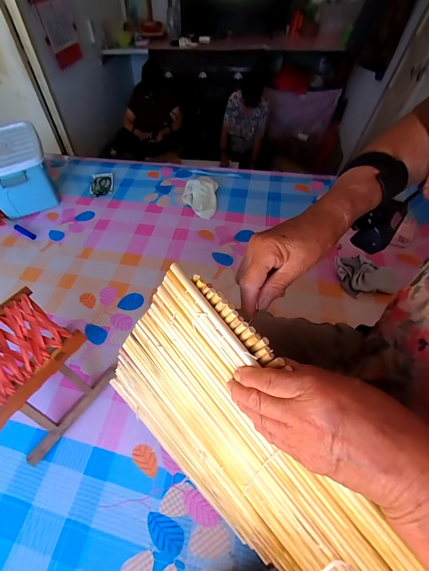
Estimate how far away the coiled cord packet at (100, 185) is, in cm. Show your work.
Edges: (101, 173), (101, 196)
Actual size ≈ 11.6 cm
Size in pixels = 196 - 173 = 23 px
Focal length ≈ 260 px
Distance = focal length * actual size / size in pixels = 260 * 11.6 / 23 = 131.1 cm
